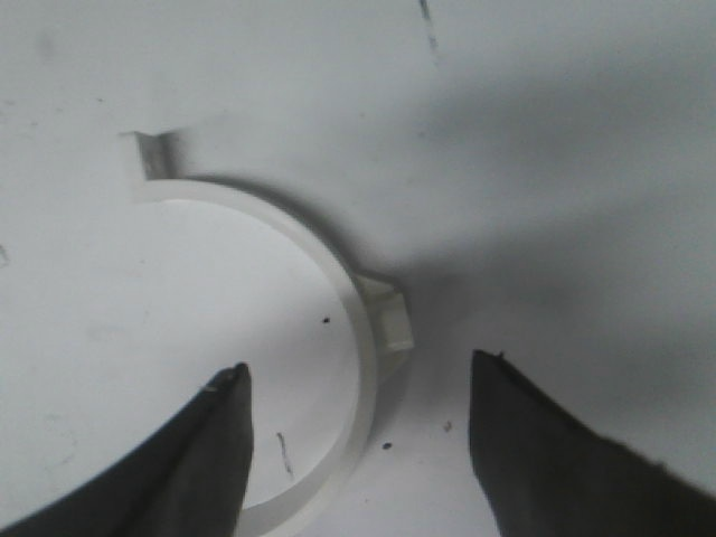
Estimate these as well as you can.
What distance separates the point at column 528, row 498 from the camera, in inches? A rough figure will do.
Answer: Somewhere near 3 inches.
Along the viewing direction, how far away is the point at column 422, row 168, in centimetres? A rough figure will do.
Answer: It's 19 centimetres away.
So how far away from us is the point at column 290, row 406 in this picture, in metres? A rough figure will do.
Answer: 0.19 metres from the camera.
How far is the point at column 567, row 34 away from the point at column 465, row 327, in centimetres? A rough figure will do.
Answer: They're about 10 centimetres apart.
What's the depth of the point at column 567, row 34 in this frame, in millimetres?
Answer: I'd say 186 millimetres.
